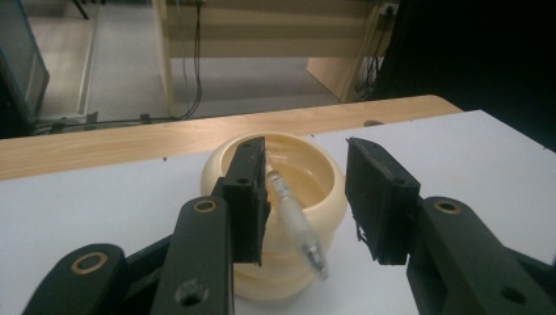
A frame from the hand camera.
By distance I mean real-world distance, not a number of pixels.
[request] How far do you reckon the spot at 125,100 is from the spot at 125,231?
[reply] 146.5 centimetres
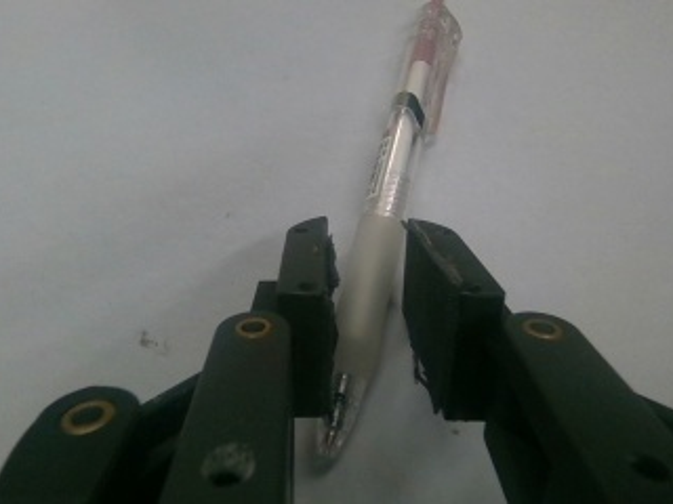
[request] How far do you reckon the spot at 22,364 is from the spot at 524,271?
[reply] 12.0 centimetres
